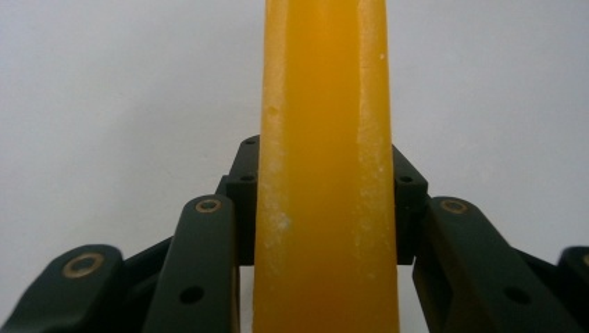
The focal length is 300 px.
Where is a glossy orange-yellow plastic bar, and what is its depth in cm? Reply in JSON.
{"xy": [325, 255], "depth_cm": 6.9}
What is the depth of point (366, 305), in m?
0.067
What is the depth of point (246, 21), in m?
0.173
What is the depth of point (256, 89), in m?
0.165
